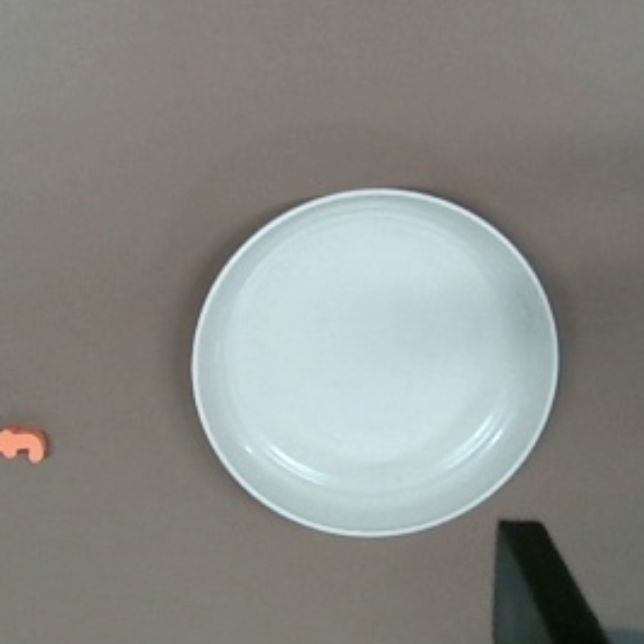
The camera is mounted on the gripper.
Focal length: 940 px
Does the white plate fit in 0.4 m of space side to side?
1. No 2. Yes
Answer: 2. Yes
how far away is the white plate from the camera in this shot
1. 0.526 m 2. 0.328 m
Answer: 1. 0.526 m
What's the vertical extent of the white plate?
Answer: 0.017 m
